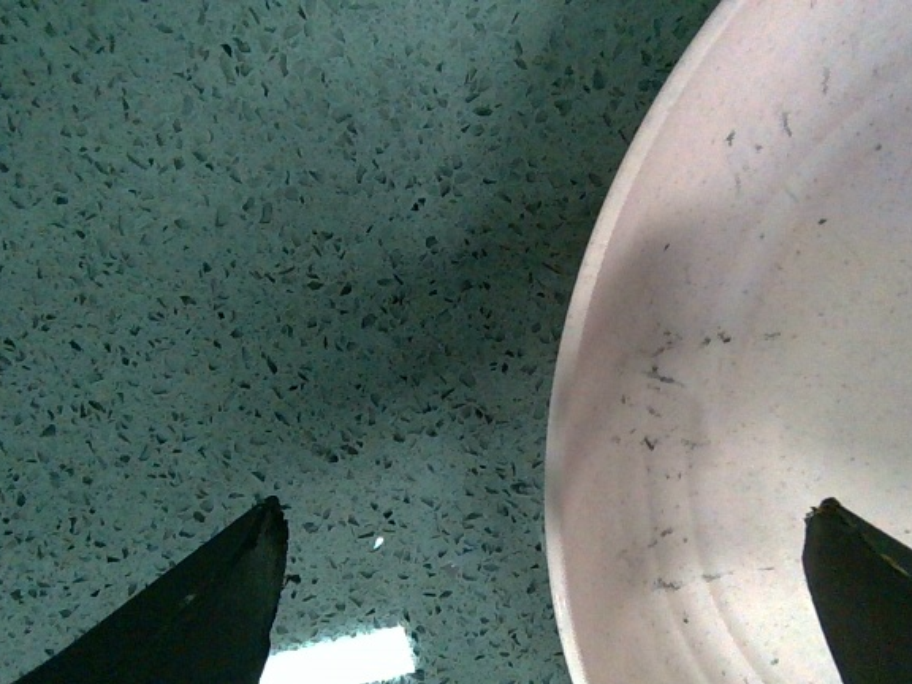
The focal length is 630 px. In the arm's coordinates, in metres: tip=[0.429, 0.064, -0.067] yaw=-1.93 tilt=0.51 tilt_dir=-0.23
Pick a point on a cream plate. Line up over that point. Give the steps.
Cream plate: pixel (779, 336)
Where the gripper would land: (543, 522)
Error right in the image: about 0.046 m
Error up in the image: about 0.032 m
Image right, in the arm's axes = (cos(yaw), sin(yaw)) = (cos(-1.93), sin(-1.93)) = (-0.352, -0.936)
Image up, in the arm's axes = (-sin(yaw), cos(yaw)) = (0.936, -0.352)
Move = error right * image right + error up * image up = 0.046 * (-0.352, -0.936) + 0.032 * (0.936, -0.352) = (0.014, -0.054) m
Target = tip + move = (0.429, 0.064) + (0.014, -0.054) = (0.443, 0.010) m
Distance to move = sqrt(0.014^2 + (-0.054)^2) = 0.056 m
Lined up before moving (within 0.02 m)? 0.056 >= 0.02, so no
